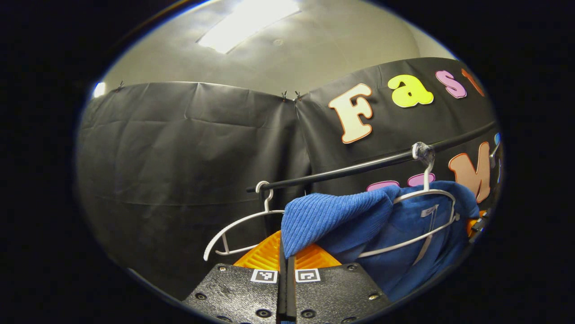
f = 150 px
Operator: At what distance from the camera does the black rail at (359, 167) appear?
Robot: About 19.2 centimetres.
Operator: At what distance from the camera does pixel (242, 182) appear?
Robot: About 47.4 centimetres.
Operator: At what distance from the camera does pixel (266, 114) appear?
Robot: About 65.2 centimetres.
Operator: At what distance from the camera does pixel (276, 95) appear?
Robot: About 79.8 centimetres.
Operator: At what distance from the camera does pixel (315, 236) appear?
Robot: About 9.9 centimetres.
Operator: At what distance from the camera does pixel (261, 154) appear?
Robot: About 56.7 centimetres.
